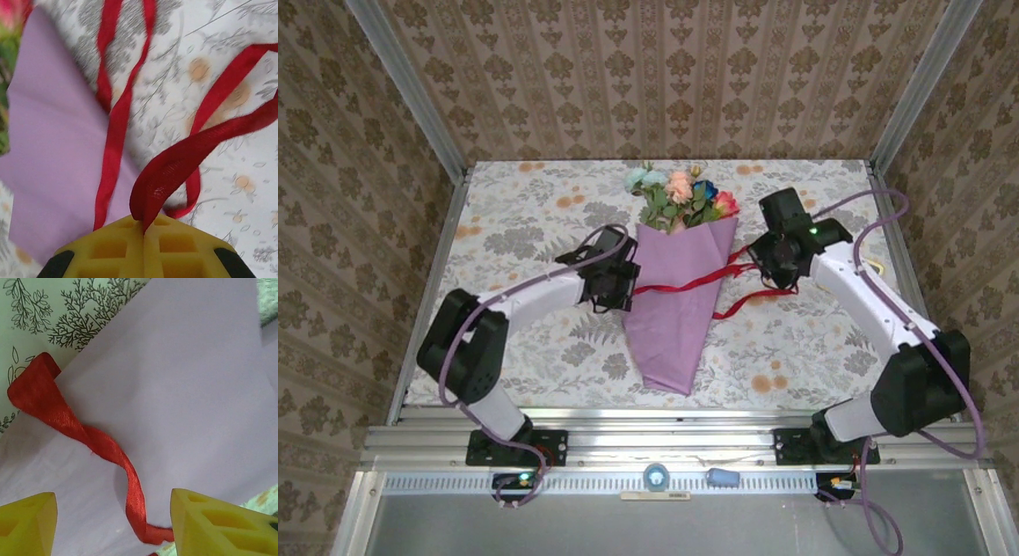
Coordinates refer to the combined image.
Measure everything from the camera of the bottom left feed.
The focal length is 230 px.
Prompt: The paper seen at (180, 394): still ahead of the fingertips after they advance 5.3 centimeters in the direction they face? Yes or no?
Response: Yes

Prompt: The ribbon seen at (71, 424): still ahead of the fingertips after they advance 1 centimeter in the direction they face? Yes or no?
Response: Yes

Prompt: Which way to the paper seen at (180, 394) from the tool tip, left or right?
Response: For the paper seen at (180, 394), it's right.

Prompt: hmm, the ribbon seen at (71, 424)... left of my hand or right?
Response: Left, no doubt.

